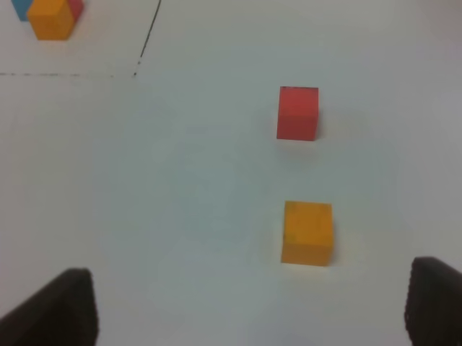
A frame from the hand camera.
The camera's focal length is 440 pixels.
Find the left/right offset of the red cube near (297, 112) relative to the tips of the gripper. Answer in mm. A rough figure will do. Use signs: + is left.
-73
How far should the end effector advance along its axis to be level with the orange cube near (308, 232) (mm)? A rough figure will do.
210
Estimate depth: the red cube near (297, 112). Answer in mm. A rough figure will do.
439
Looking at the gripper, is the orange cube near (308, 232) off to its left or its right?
right
